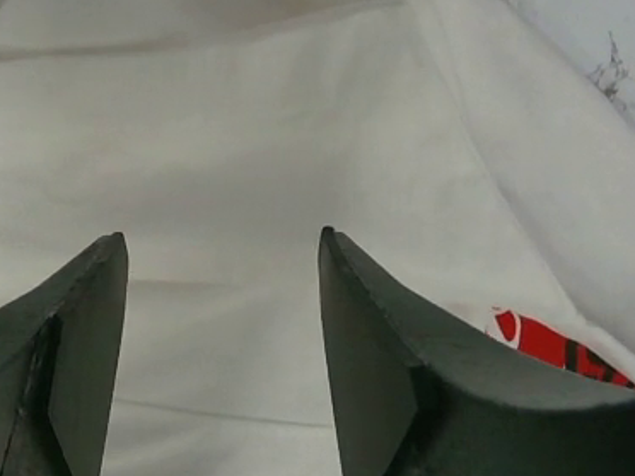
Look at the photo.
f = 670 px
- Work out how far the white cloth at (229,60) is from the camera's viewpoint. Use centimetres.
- ~21.5 cm
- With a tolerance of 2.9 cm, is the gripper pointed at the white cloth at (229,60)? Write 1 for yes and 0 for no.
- 1
